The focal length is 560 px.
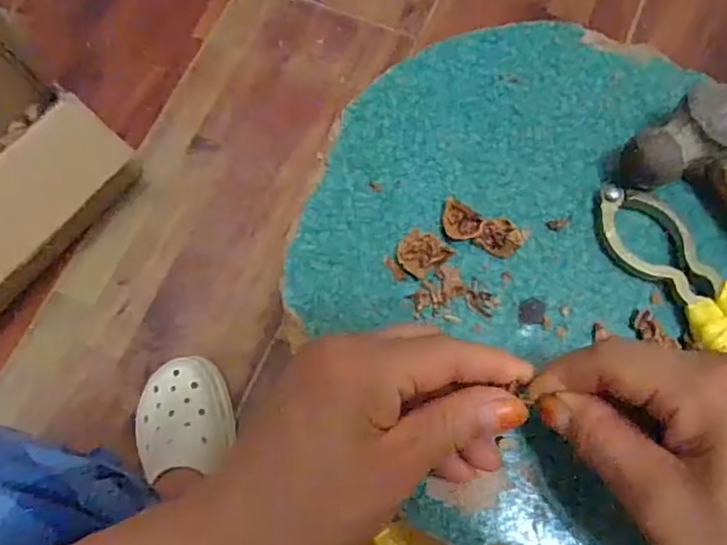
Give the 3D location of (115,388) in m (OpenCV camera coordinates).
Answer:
(-0.316, 0.150, 0.742)

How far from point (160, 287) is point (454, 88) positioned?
58.6 cm

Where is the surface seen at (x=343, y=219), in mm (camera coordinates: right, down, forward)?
(-9, -27, 290)

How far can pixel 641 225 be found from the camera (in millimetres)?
277

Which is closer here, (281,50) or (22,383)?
(22,383)

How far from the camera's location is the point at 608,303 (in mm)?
269

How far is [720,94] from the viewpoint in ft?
0.85

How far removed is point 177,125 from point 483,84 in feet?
2.13

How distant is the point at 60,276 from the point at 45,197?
0.629ft

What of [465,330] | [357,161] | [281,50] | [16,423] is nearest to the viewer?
[465,330]

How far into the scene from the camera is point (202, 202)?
0.82 metres

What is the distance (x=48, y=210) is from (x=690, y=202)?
2.091 ft

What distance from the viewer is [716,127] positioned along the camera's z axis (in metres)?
0.25

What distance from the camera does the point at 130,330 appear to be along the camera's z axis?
0.77 m

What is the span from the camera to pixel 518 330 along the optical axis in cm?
26.6

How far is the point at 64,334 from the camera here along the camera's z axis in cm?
78.0

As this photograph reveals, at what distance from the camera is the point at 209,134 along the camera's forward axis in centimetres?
85.1

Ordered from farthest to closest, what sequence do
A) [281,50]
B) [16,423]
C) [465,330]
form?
[281,50], [16,423], [465,330]

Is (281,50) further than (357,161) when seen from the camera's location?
Yes

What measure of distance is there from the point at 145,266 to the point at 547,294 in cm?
65.2

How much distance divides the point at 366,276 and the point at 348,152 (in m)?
0.07

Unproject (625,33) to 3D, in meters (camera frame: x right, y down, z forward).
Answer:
(0.416, -0.377, 0.864)
